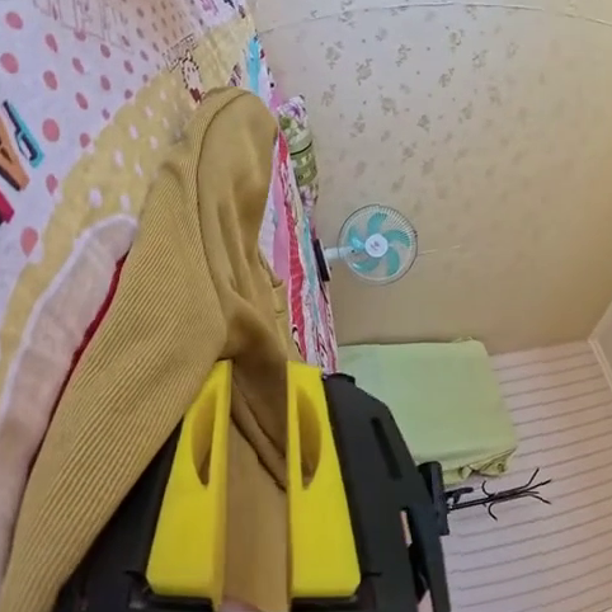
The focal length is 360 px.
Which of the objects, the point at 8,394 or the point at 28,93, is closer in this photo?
the point at 8,394

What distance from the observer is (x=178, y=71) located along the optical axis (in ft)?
0.845

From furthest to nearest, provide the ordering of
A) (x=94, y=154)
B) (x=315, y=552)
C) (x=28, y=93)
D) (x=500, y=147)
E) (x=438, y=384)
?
1. (x=438, y=384)
2. (x=500, y=147)
3. (x=94, y=154)
4. (x=28, y=93)
5. (x=315, y=552)

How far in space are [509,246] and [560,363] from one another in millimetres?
1556

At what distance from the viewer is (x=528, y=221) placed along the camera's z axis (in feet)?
6.584

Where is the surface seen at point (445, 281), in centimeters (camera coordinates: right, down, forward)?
(93.8, -18.7, 236.6)

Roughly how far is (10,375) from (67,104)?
0.363ft

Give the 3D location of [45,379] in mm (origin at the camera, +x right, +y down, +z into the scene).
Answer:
(-67, 16, 75)

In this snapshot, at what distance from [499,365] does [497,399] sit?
61.8 centimetres

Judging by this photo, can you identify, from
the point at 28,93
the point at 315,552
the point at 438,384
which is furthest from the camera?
the point at 438,384

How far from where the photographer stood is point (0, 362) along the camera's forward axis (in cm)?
6.3

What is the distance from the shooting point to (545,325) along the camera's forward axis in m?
2.779

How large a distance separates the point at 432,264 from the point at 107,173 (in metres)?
2.315

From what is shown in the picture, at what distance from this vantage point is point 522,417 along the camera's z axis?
264.1cm

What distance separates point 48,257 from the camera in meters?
0.089

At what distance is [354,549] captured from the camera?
6.2cm

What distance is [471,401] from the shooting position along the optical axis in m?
2.457

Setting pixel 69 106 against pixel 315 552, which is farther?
pixel 69 106

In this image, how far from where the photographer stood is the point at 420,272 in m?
2.298

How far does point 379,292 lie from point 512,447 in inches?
58.61

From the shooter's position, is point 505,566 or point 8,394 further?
point 505,566

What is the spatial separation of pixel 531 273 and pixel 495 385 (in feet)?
2.892

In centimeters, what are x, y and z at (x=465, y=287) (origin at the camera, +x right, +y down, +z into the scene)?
(111.6, -15.7, 242.4)
